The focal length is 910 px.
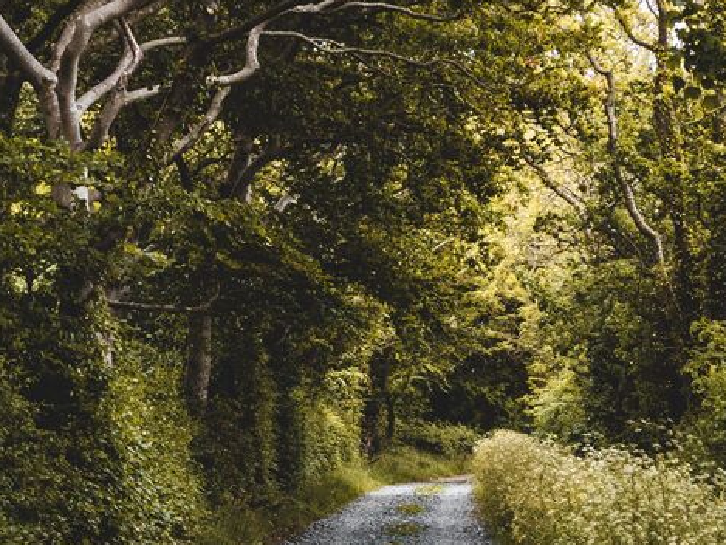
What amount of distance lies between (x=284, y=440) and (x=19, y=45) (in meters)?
15.4

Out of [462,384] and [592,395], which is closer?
[592,395]

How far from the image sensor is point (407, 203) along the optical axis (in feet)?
64.8

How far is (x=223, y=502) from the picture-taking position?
1787 centimetres

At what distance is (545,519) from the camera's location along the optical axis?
14695 millimetres

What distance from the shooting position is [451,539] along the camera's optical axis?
18.7 metres

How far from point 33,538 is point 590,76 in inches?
692

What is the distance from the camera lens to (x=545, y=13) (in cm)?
1589

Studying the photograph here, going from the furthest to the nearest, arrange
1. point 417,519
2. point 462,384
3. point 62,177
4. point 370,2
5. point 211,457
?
point 462,384 → point 417,519 → point 211,457 → point 370,2 → point 62,177

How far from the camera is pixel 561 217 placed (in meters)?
25.9

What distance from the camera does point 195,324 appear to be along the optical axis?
1948cm

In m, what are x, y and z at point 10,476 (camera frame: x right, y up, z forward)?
(-3.79, -2.19, 9.62)

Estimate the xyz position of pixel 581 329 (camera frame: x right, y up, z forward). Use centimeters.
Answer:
(597, -156, 2471)

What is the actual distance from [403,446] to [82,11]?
41.2 metres

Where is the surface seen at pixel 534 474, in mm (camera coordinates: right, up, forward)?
(3481, -4102, 18145)

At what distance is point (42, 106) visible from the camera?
12130mm

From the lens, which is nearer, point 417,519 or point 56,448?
point 56,448

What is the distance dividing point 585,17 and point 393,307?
284 inches

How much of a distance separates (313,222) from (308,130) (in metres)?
2.44

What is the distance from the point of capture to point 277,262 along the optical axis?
16941 mm

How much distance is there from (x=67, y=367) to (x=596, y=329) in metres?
16.4

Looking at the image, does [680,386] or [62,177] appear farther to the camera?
[680,386]

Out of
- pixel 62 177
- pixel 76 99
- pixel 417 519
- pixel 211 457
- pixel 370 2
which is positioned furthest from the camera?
pixel 417 519
